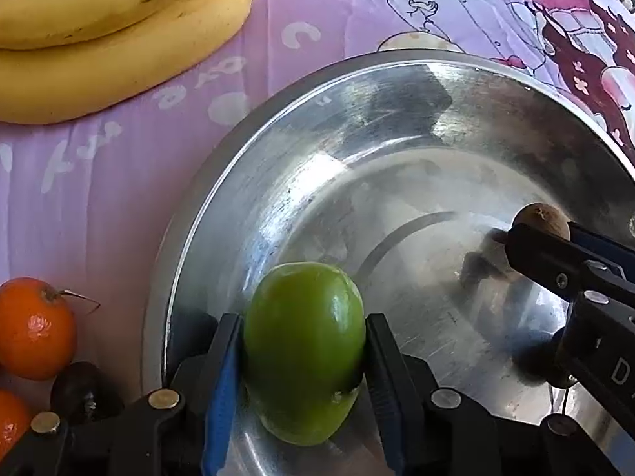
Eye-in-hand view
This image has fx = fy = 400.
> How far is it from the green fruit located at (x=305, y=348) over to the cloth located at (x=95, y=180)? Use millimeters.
Close to 113 mm.
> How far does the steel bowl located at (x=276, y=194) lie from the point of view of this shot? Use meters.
It's 0.140 m away.
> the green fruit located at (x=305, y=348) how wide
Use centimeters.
Just about 3.4 cm.
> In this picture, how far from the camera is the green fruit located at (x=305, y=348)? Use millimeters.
I'd say 98 mm.
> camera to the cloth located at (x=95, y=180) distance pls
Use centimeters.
15.0 cm from the camera.
